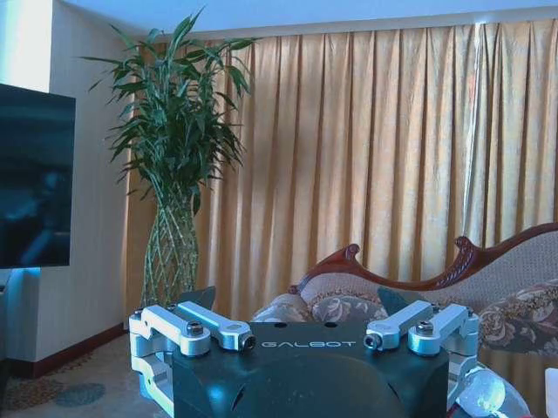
The z-distance from the camera to the spot at (280, 285) is 254cm.
In this image, the depth of the spot at (174, 252) is roughly 191cm.
The spot at (423, 249) lies at a distance from the spot at (521, 84) of about 123cm.
Going straight from the spot at (112, 338) to the spot at (251, 211) covers 146cm.
Between the spot at (112, 338) and the spot at (202, 175), the object deeper in the scene is the spot at (112, 338).
